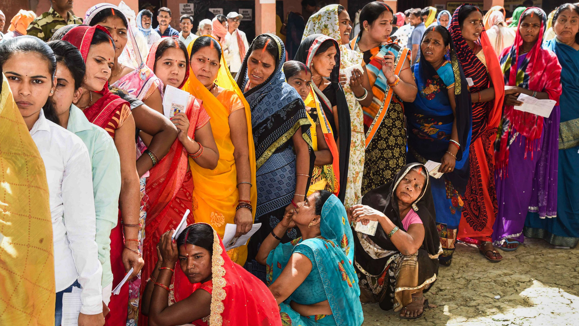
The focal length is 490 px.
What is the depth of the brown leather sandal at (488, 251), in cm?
402.0
